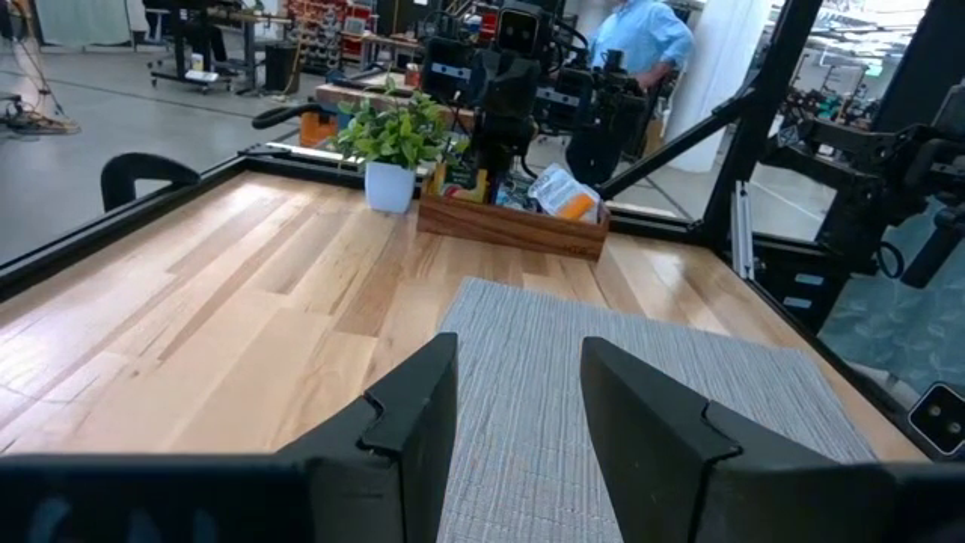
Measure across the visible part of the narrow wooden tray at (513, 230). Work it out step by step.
Physical span ≈ 24.3 cm
Opposite edges: (418, 213), (607, 234)
Apparent span = sqrt((607 - 418)^2 + (234 - 213)^2) = 190 px
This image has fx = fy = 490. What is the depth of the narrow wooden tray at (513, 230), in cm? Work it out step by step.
Distance from the camera = focal length * physical span / apparent span = 490 * 24.3 / 190 = 62.7 cm
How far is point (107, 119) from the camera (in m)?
3.737
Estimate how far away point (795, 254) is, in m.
0.762
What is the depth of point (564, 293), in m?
0.537
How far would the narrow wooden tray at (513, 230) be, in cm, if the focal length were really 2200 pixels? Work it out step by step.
Distance from the camera = focal length * physical span / apparent span = 2200 * 24.3 / 190 = 281.4 cm
